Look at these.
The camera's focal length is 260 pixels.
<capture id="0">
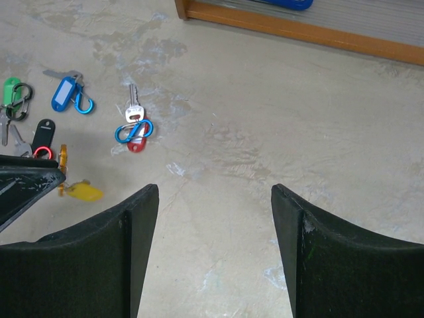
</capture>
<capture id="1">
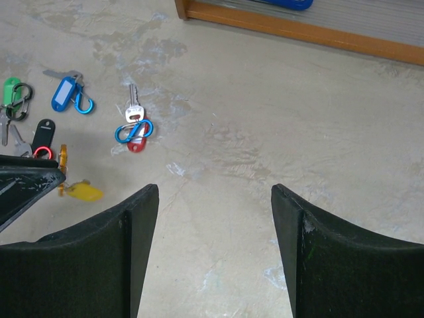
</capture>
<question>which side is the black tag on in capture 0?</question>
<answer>left</answer>
